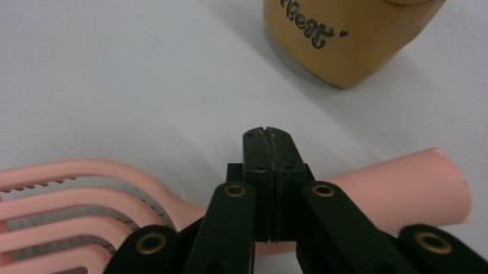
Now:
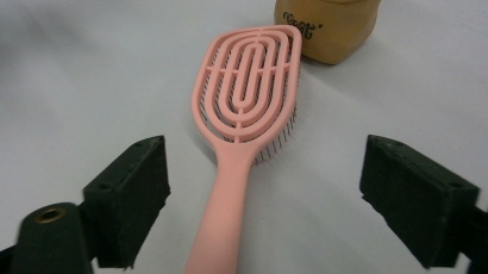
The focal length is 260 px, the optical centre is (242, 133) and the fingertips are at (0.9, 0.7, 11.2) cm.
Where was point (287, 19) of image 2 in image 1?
[287, 9]
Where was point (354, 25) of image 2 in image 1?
[396, 40]
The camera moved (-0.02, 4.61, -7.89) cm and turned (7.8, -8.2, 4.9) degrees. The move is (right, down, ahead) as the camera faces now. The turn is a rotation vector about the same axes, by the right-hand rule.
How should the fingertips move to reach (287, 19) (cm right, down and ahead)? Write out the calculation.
Same point in image 1: (287, 9)
Lens distortion: small
Corrected for the turn = (287, 9) rotated by (-7.8, 8.2, -4.9) degrees = (314, 42)
Parallax in x = 314 - 287 = 27 px
Pixels from centre = 314 - 242 = 72 px
Depth = (focal length × move right - pixels from centre × move ahead) / parallax = (260 × (-0.02) - 72 × (-7.89)) / 27 = (-5.2 - (-568.08)) / 27 = 562.88 / 27 = 20.8 cm
Right of the camera = (x - centre x) × depth / focal length = (287 - 242) × 20.8 / 260 = 3.6 cm
Down from the camera = (y - centre y) × depth / focal length = (19 - 133) × 20.8 / 260 = -9.1 cm
From the fingertips = (right, down, depth) - fingertips = (3.6, -9.1, 20.8) - (0.9, 0.7, 11.2) = (2.7, -9.8, 9.6) cm
Between the fingers? no
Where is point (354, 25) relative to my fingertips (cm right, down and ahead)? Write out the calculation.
Same point in image 1: (396, 40)
Lens distortion: small
Corrected for the turn = (396, 40) rotated by (-7.8, 8.2, -4.9) degrees = (435, 56)
Parallax in x = 435 - 354 = 81 px
Pixels from centre = 435 - 242 = 193 px
Depth = (focal length × move right - pixels from centre × move ahead) / parallax = (260 × (-0.02) - 193 × (-7.89)) / 81 = (-5.2 - (-1522.77)) / 81 = 1517.57 / 81 = 18.7 cm
Right of the camera = (x - centre x) × depth / focal length = (354 - 242) × 18.7 / 260 = 8.1 cm
Down from the camera = (y - centre y) × depth / focal length = (25 - 133) × 18.7 / 260 = -7.8 cm
From the fingertips = (right, down, depth) - fingertips = (8.1, -7.8, 18.7) - (0.9, 0.7, 11.2) = (7.2, -8.5, 7.5) cm
Between the fingers? no
